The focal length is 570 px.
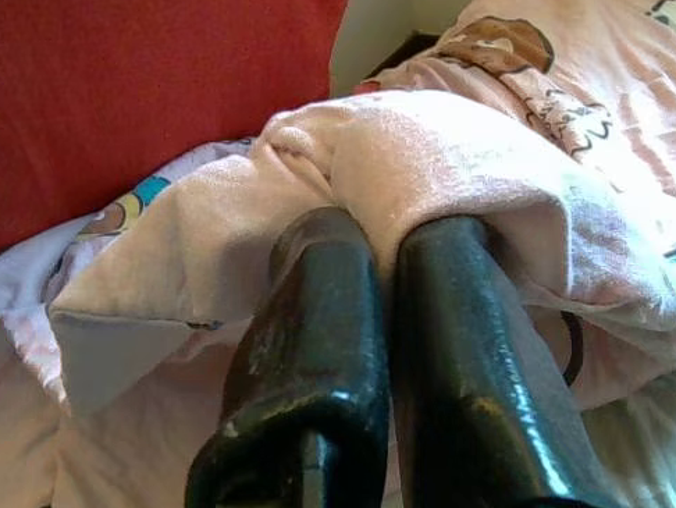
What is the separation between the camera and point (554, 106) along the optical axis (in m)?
0.62

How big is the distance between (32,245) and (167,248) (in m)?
0.41

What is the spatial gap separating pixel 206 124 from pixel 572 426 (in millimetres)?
534

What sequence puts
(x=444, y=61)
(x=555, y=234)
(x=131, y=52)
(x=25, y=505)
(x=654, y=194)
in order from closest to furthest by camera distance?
(x=555, y=234) < (x=25, y=505) < (x=131, y=52) < (x=654, y=194) < (x=444, y=61)

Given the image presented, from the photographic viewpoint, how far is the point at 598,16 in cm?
78.5

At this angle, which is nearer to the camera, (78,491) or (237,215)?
(237,215)

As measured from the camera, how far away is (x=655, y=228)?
0.45 m

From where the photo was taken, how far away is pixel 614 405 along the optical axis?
1.245ft

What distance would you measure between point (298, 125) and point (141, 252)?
0.141 ft

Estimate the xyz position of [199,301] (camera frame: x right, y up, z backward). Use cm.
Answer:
(-2.7, -0.9, -11.0)

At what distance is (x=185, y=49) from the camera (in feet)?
1.52

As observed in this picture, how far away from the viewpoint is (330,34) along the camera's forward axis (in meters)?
0.62

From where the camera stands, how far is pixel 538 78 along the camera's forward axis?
67.5cm

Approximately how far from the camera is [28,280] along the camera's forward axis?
0.45 metres

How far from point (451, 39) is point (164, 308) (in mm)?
801

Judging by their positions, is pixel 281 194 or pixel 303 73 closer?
pixel 281 194

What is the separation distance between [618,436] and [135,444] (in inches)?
12.27

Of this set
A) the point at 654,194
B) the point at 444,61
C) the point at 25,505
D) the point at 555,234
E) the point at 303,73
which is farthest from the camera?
the point at 444,61

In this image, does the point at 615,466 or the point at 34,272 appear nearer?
the point at 615,466

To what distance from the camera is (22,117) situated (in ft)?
1.27

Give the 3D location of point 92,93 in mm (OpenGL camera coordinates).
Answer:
(-182, 118, -420)

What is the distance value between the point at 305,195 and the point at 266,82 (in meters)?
0.52

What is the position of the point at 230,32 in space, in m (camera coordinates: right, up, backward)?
(-0.094, 0.193, -0.495)
